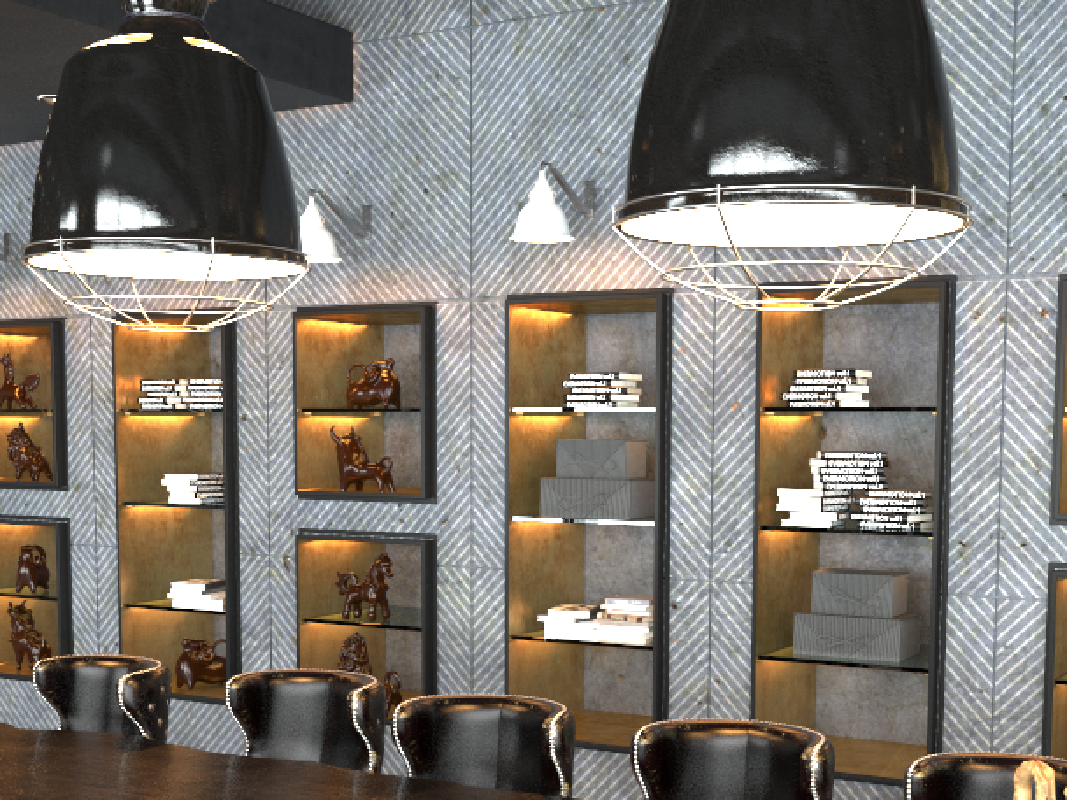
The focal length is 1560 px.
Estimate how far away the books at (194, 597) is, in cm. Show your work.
Endpoints: (169, 596), (224, 599)
True span ≈ 26.7 cm
Span in pixels = sqrt((224 - 169)^2 + (599 - 596)^2) = 55 px
Depth = focal length * true span / span in pixels = 1560 * 26.7 / 55 = 757.3 cm
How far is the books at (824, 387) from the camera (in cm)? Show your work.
Endpoints: (791, 385), (869, 390)
True span ≈ 29.5 cm
Span in pixels = sqrt((869 - 791)^2 + (390 - 385)^2) = 78 px
Depth = focal length * true span / span in pixels = 1560 * 29.5 / 78 = 590.0 cm
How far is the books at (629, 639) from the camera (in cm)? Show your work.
Endpoints: (602, 638), (652, 638)
True span ≈ 20.2 cm
Span in pixels = 652 - 602 = 50 px
Depth = focal length * true span / span in pixels = 1560 * 20.2 / 50 = 630.2 cm
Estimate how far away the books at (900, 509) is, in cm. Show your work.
Endpoints: (862, 506), (928, 510)
True span ≈ 24.9 cm
Span in pixels = sqrt((928 - 862)^2 + (510 - 506)^2) = 66 px
Depth = focal length * true span / span in pixels = 1560 * 24.9 / 66 = 588.5 cm
